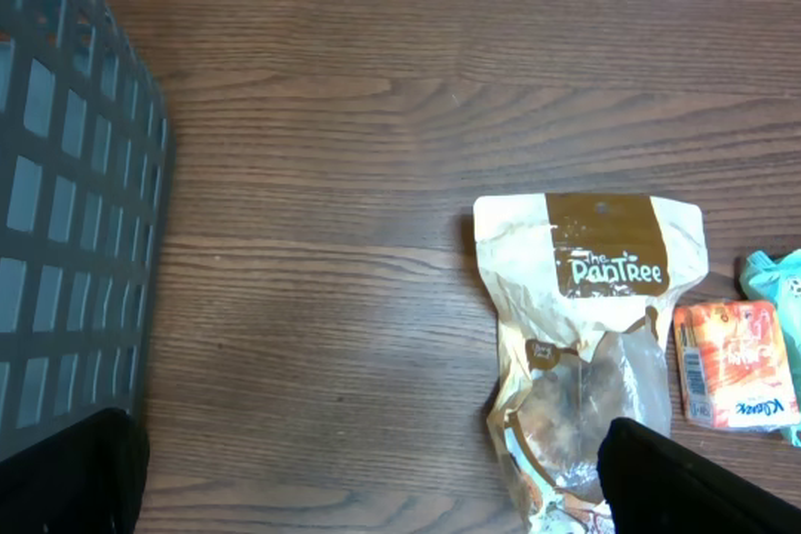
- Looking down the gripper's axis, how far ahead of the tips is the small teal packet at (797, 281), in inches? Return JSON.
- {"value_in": 8}
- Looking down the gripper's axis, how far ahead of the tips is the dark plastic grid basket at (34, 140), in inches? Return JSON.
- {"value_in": 4}
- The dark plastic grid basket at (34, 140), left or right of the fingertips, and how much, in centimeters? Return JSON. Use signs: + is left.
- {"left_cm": 12}
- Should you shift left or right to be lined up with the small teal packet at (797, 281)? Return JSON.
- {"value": "right"}
